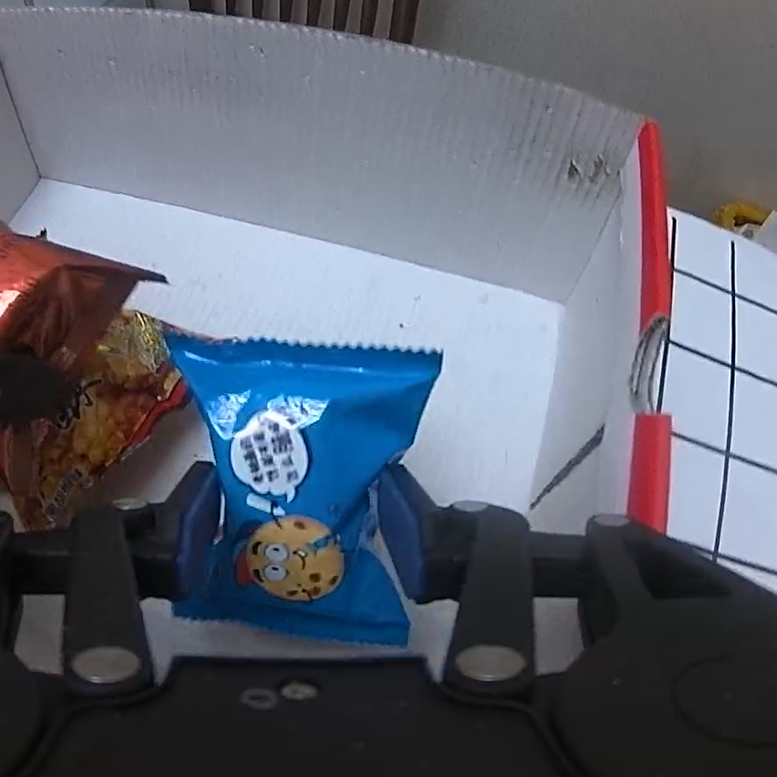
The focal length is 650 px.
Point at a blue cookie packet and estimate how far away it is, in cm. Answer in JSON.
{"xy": [308, 426], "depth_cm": 13.5}
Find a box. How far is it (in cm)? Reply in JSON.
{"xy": [317, 185], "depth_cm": 27.0}
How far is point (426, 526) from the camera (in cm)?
9.8
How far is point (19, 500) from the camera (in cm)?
16.9
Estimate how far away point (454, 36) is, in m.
0.948
